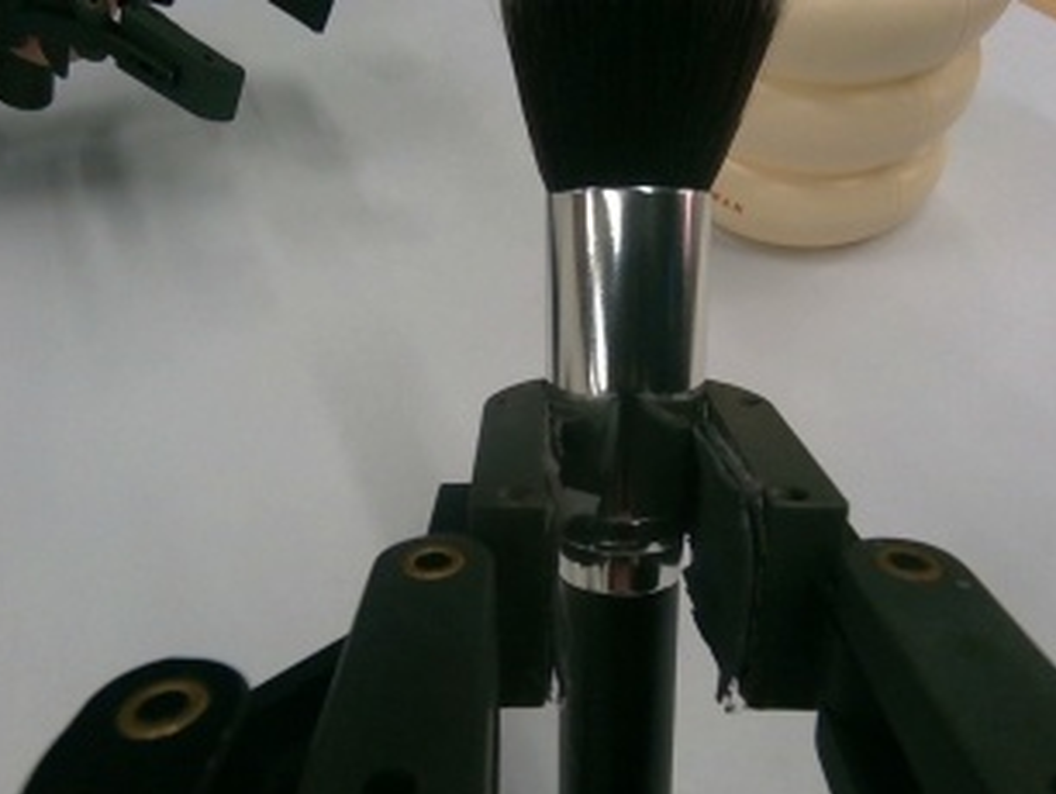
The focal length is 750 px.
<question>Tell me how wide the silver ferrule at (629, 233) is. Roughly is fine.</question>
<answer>19 millimeters</answer>
